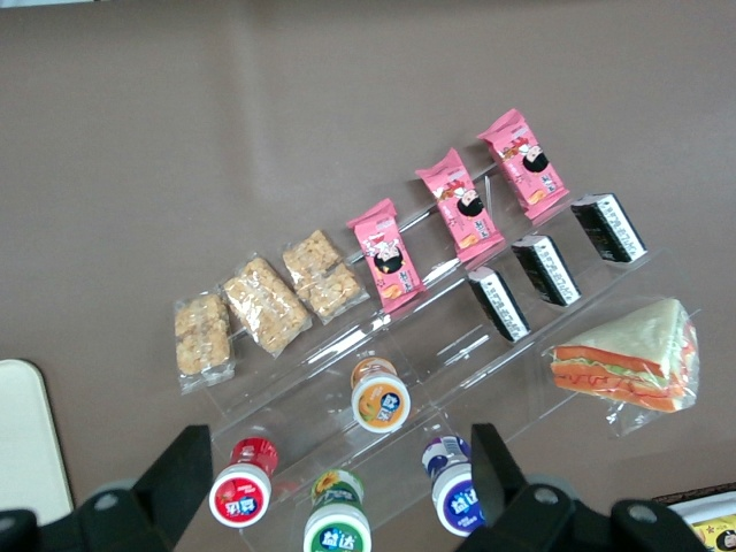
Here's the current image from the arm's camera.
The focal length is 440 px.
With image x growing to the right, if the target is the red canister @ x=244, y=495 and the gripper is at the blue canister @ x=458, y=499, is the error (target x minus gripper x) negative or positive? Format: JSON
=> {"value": "negative"}
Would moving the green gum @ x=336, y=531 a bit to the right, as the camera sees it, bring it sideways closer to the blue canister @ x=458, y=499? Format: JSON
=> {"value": "yes"}
